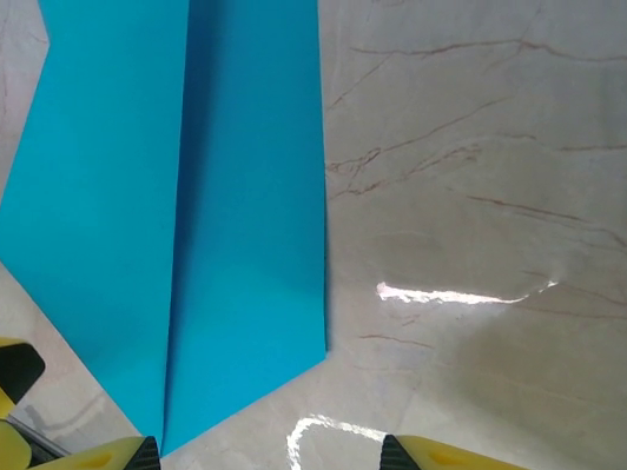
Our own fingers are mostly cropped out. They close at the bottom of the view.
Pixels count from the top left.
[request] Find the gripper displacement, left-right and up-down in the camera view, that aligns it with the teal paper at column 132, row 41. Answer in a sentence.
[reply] Move 33 millimetres to the left and 76 millimetres up.
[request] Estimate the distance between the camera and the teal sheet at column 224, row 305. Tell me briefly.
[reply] 134 millimetres or so.
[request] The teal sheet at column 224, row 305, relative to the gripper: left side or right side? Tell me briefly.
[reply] Easy: left.
